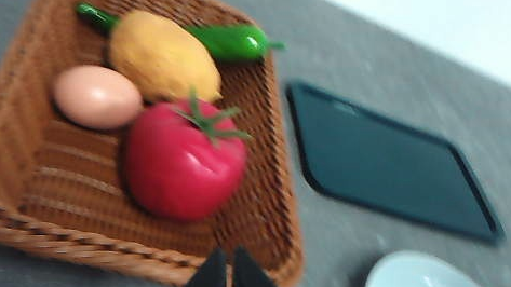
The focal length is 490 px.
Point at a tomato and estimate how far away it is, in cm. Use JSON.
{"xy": [184, 147], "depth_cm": 28.6}
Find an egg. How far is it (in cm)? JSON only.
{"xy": [95, 96], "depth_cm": 32.6}
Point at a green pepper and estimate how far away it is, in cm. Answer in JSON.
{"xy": [241, 42], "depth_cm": 41.6}
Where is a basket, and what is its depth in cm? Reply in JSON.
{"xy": [35, 179], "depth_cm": 30.3}
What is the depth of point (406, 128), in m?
0.62
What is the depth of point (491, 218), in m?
0.57
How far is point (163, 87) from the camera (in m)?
0.36
